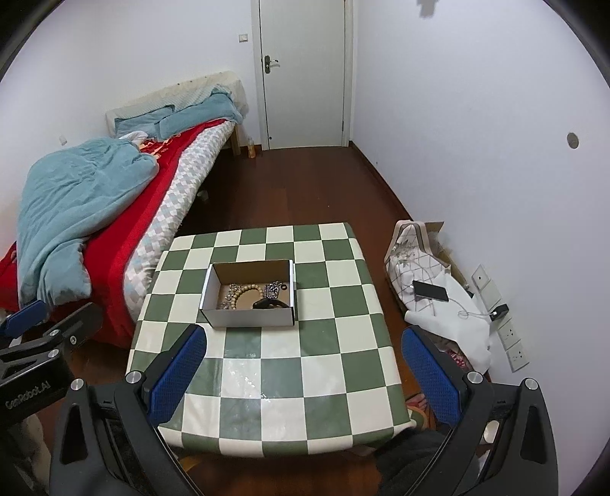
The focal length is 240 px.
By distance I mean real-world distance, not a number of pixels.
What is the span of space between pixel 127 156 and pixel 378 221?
1402 mm

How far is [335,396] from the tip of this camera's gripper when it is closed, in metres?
0.29

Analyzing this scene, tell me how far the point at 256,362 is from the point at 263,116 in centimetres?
219.7

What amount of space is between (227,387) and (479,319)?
29.96 inches

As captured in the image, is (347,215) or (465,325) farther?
(347,215)

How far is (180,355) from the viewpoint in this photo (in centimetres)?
8.0

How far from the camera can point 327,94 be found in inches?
71.10

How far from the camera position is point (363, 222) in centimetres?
136.2

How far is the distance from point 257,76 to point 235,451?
2385 millimetres

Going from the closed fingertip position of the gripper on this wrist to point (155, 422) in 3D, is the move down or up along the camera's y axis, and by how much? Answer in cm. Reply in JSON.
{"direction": "down", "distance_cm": 1.8}

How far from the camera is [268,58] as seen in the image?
149.0 centimetres

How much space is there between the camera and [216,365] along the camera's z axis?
0.38 m

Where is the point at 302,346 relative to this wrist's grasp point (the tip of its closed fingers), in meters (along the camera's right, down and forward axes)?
(-0.004, 0.123, 0.284)

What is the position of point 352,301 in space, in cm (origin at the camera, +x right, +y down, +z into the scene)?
(10.2, 8.7, 47.9)

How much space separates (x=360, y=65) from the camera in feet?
4.82

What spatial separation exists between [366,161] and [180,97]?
1812mm

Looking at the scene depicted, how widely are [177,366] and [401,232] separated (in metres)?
0.88

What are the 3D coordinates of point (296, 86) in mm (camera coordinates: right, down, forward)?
(-67, -1579, 1730)

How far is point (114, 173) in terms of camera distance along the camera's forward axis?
2.249 feet

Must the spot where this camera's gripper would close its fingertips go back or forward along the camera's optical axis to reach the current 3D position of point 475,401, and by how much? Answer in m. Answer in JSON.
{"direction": "back", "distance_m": 0.079}

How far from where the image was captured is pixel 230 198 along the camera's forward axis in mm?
1562

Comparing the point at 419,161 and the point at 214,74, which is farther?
the point at 214,74

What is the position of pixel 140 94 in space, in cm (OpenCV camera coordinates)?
(-160.4, -162.8, 145.0)

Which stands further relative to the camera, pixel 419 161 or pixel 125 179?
pixel 419 161

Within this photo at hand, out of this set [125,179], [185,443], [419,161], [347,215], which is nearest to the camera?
[185,443]

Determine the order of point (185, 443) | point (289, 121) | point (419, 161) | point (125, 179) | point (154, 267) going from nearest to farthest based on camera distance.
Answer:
point (185, 443) → point (154, 267) → point (125, 179) → point (419, 161) → point (289, 121)

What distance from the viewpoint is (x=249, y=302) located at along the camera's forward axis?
0.48m
